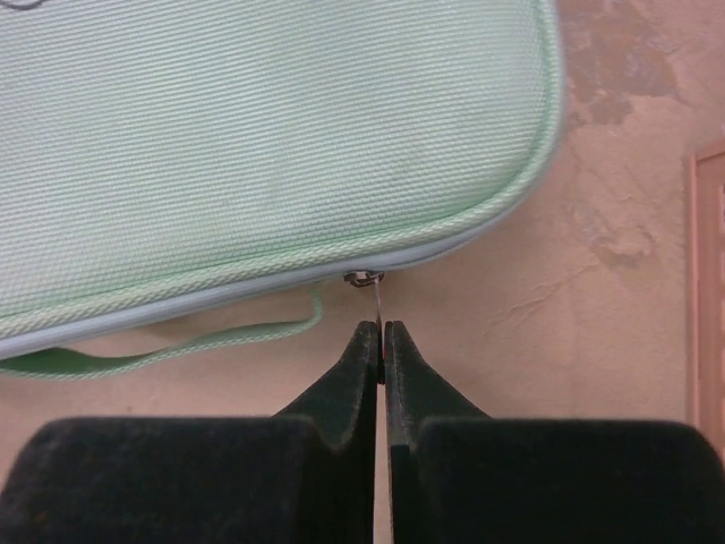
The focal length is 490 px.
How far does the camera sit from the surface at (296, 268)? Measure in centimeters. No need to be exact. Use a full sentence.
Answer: From the viewpoint of this photo, the surface at (296, 268) is 12 cm away.
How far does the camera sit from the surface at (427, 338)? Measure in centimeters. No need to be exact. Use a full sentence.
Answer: From the viewpoint of this photo, the surface at (427, 338) is 21 cm away.
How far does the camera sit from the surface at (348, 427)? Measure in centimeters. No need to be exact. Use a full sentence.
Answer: From the viewpoint of this photo, the surface at (348, 427) is 7 cm away.
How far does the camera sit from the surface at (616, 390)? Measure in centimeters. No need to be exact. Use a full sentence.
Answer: From the viewpoint of this photo, the surface at (616, 390) is 21 cm away.
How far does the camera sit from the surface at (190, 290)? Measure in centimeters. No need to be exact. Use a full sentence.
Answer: From the viewpoint of this photo, the surface at (190, 290) is 12 cm away.
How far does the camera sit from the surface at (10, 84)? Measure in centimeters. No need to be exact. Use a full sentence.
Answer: From the viewpoint of this photo, the surface at (10, 84) is 13 cm away.
